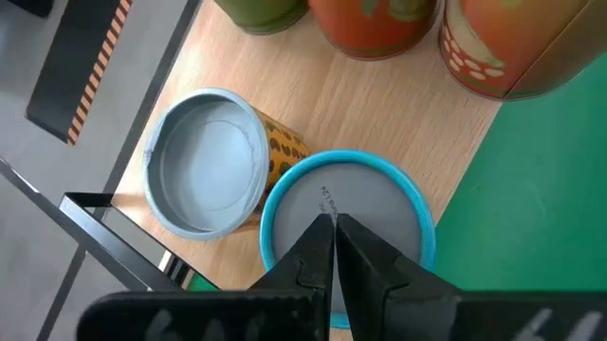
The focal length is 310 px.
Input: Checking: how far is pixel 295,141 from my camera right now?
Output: It's roughly 15.7 cm from the lens.
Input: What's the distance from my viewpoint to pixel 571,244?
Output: About 24.3 cm.
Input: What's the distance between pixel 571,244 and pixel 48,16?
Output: About 254.1 cm, straight-line.
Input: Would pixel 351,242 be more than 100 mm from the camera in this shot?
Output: no
